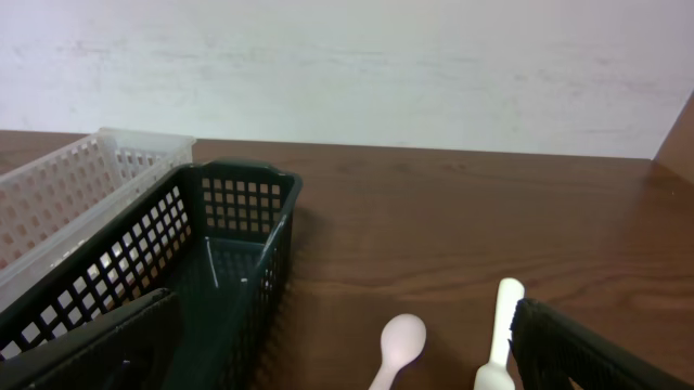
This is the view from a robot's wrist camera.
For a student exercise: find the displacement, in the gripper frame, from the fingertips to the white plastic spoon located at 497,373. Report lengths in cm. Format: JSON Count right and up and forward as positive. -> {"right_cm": 11.1, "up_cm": -15.4, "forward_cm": 10.6}
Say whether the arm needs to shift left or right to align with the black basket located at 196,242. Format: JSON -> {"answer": "left"}
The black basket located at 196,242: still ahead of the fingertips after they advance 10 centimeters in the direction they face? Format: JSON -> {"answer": true}
